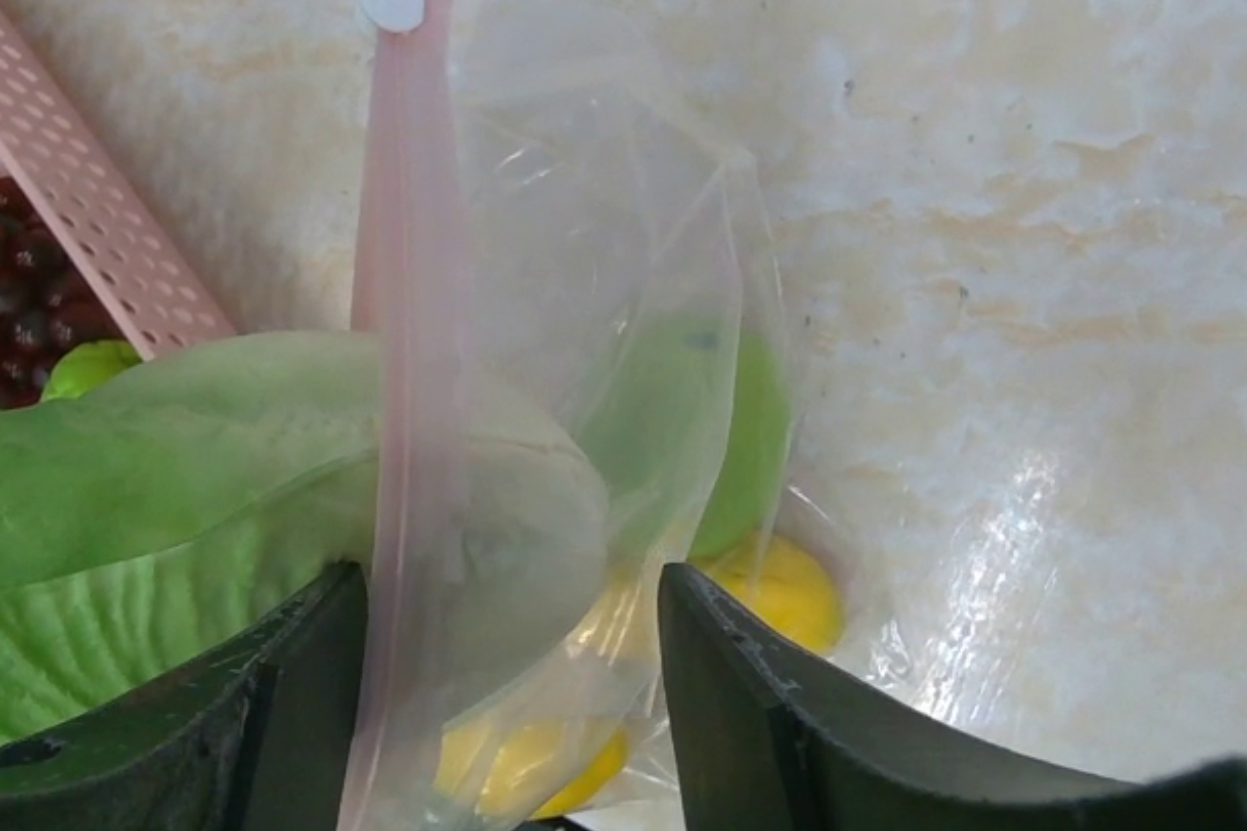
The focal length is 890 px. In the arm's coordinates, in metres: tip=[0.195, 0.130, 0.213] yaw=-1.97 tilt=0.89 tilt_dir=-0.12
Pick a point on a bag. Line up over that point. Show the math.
Bag: at (627, 267)
Spot straight below the gripper: (509, 578)
Error right in the image ≈ -0.023 m, after correcting for the viewing angle (in raw pixels, the point is right of the landing spot)
Error up in the image ≈ 0.089 m
Image right, in the arm's axes = (cos(yaw), sin(yaw)) = (cos(-1.97), sin(-1.97)) = (-0.389, -0.921)
Image up, in the arm's axes = (-sin(yaw), cos(yaw)) = (0.921, -0.389)
Move = error right × image right + error up × image up = -0.023 × (-0.389, -0.921) + 0.089 × (0.921, -0.389) = (0.091, -0.013) m
New position = tip + move = (0.195, 0.130) + (0.091, -0.013) = (0.286, 0.117) m
Length of the move = √(0.091² + (-0.013)²) = 0.092 m
Already lined up (within 0.02 m)? 0.092 ≥ 0.02, so no
